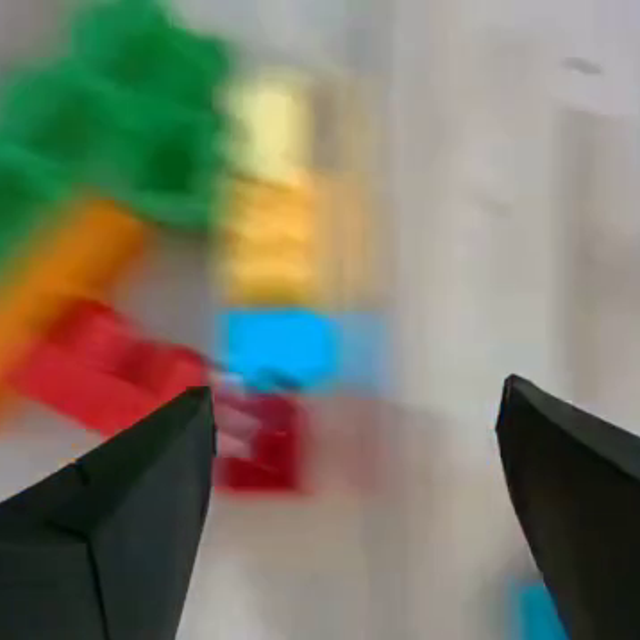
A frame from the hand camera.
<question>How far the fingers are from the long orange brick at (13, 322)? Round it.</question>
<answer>13cm</answer>
